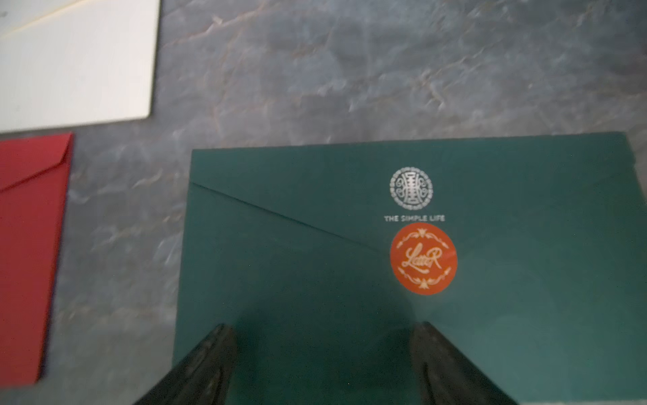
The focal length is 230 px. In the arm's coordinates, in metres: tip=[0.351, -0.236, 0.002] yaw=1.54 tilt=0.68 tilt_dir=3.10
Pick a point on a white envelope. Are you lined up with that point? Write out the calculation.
White envelope: pixel (69, 70)
Spot straight below the gripper: (321, 332)
Error right in the picture ≈ -0.135 m
Error up in the picture ≈ 0.121 m
Picture right, in the arm's axes = (cos(yaw), sin(yaw)) = (cos(1.54), sin(1.54)) = (0.031, 1.000)
Picture up, in the arm's axes = (-sin(yaw), cos(yaw)) = (-1.000, 0.031)
Move = error right × picture right + error up × picture up = -0.135 × (0.031, 1.000) + 0.121 × (-1.000, 0.031) = (-0.125, -0.131) m
Goal = tip + move = (0.351, -0.236) + (-0.125, -0.131) = (0.226, -0.367) m
Length of the move = √((-0.125)² + (-0.131)²) = 0.181 m
Lined up (within 0.02 m)? 0.181 ≥ 0.02, so no
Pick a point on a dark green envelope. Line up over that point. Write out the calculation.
Dark green envelope: pixel (280, 263)
Spot straight below the gripper: (321, 332)
Error right in the picture ≈ -0.018 m
Error up in the picture ≈ 0.026 m
Picture right, in the arm's axes = (cos(yaw), sin(yaw)) = (cos(1.54), sin(1.54)) = (0.031, 1.000)
Picture up, in the arm's axes = (-sin(yaw), cos(yaw)) = (-1.000, 0.031)
Move = error right × picture right + error up × picture up = -0.018 × (0.031, 1.000) + 0.026 × (-1.000, 0.031) = (-0.027, -0.017) m
Goal = tip + move = (0.351, -0.236) + (-0.027, -0.017) = (0.324, -0.253) m
Length of the move = √((-0.027)² + (-0.017)²) = 0.032 m
Lined up before the move (within 0.02 m)? 0.032 ≥ 0.02, so no
